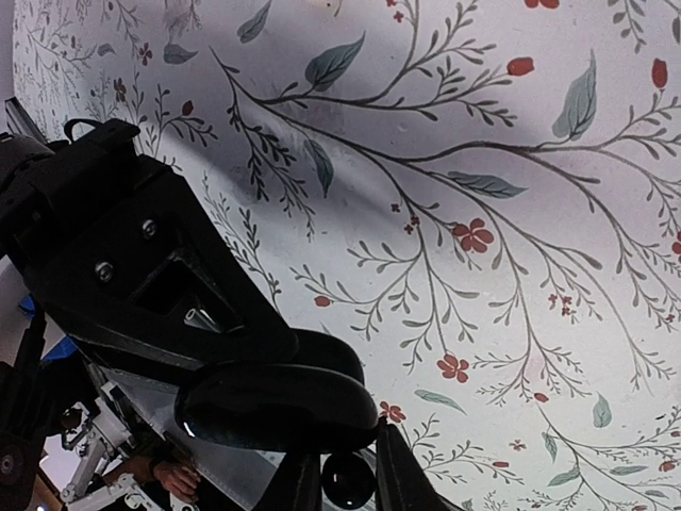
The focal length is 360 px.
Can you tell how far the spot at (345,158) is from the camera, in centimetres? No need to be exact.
Approx. 15 centimetres.
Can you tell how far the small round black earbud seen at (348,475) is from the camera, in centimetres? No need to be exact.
Approx. 7 centimetres.
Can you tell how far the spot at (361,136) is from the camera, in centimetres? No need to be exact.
Approx. 14 centimetres.
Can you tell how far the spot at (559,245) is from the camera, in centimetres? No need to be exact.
Approx. 12 centimetres.
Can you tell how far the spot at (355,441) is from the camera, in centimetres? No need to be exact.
Approx. 8 centimetres.
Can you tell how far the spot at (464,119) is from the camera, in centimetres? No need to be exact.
Approx. 12 centimetres.
